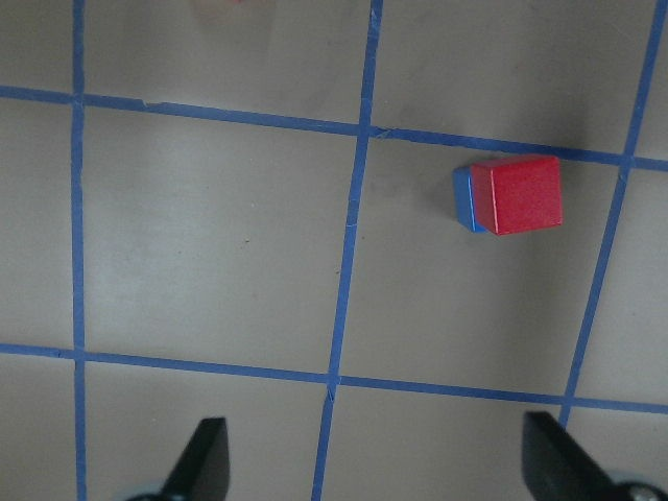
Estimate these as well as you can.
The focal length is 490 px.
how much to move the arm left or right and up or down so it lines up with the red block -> Approximately 114 mm right and 81 mm up.
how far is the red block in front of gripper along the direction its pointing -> 192 mm from the fingertips.
